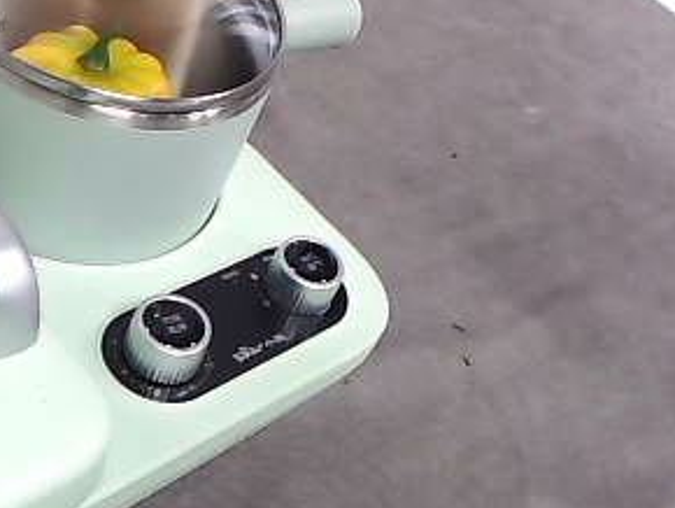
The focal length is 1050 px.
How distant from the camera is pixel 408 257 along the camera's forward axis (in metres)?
0.630

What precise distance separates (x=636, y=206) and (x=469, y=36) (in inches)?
7.31

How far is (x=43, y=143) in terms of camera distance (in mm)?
403

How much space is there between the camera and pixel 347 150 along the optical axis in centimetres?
68.3

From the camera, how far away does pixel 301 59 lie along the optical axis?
2.409 feet

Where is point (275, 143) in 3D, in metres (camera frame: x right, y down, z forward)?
(-0.038, -0.068, 0.659)

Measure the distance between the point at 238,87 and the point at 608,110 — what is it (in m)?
0.473

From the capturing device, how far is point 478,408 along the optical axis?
0.563 meters

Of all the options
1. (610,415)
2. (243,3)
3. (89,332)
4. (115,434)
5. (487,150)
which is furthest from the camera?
(487,150)

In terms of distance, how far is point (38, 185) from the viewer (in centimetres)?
41.8

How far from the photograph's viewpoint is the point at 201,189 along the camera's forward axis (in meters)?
0.462

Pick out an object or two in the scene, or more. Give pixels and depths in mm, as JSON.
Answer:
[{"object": "steamer", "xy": [87, 166], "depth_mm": 410}, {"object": "pumpkin", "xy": [89, 59], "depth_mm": 444}]

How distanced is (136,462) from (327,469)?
129mm

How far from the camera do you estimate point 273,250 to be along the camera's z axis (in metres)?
0.500

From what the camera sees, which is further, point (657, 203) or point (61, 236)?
point (657, 203)

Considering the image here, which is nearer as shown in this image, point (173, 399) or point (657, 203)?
point (173, 399)

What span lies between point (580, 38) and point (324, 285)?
504 millimetres

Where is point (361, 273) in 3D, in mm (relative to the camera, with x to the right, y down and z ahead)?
(12, 10, 511)
